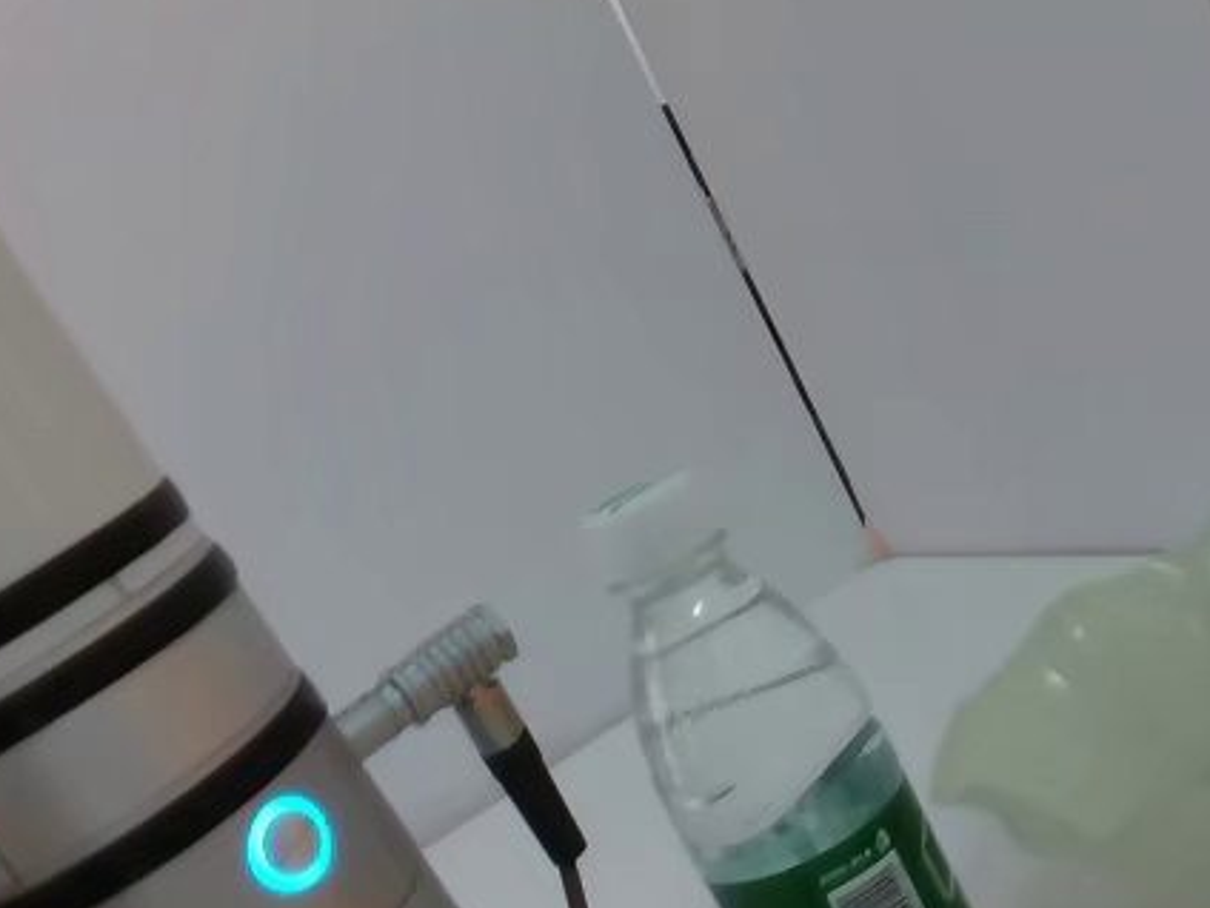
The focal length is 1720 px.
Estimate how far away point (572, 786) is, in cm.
84.9
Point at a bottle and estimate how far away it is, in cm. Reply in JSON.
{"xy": [786, 789], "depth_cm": 42.3}
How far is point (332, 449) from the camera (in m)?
0.856
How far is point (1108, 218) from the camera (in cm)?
69.6
